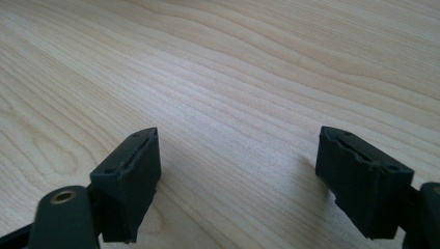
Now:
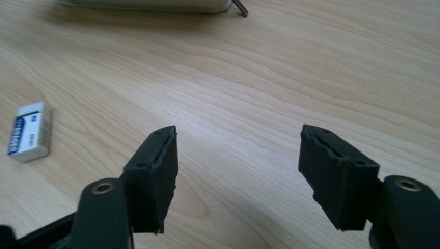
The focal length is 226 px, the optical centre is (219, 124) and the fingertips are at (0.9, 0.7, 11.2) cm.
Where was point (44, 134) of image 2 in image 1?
out of view
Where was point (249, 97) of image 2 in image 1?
[232, 69]
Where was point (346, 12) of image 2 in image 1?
out of view
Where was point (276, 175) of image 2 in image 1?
[261, 174]
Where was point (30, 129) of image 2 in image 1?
out of view
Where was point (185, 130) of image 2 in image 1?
[143, 111]
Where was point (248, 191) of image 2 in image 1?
[221, 196]
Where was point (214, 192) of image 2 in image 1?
[175, 197]
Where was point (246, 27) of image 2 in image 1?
out of view
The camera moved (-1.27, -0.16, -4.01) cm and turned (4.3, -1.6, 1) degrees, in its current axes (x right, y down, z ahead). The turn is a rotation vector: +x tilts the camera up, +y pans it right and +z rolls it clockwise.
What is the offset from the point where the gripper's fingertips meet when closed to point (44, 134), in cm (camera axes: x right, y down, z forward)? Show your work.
Match in image 1: out of view, so can't triangulate
Depth ≈ 15.6 cm
Right of the camera = (x − centre x) × depth ÷ focal length = (44 − 219) × 15.6 ÷ 226 = -12.1 cm
Down from the camera = (y − centre y) × depth ÷ focal length = (134 − 124) × 15.6 ÷ 226 = 0.7 cm
Offset = (right, down, depth) − fingertips = (-12.1, 0.7, 15.6) − (0.9, 0.7, 11.2) = (-13.0, 0.0, 4.4) cm
Between the fingers? no
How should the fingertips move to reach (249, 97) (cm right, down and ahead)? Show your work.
Match in image 1: (232, 69)
Lens distortion: small
With the camera's turn undone = (232, 69) rotated by (-4.3, 1.6, -1) degrees = (237, 86)
Disparity in x = 237 − 249 = -12 px
Pixels from centre = 237 − 219 = 18 px
Depth = (focal length × move right − pixels from centre × move ahead) ÷ disparity = (226 × (-1.27) − 18 × (-4.01)) ÷ (-12) = (-287.02 − (-72.18)) ÷ (-12) = -214.84 ÷ (-12) = 17.9 cm
Right of the camera = (x − centre x) × depth ÷ focal length = (249 − 219) × 17.9 ÷ 226 = 2.4 cm
Down from the camera = (y − centre y) × depth ÷ focal length = (97 − 124) × 17.9 ÷ 226 = -2.1 cm
Offset = (right, down, depth) − fingertips = (2.4, -2.1, 17.9) − (0.9, 0.7, 11.2) = (1.5, -2.8, 6.7) cm
Between the fingers? no
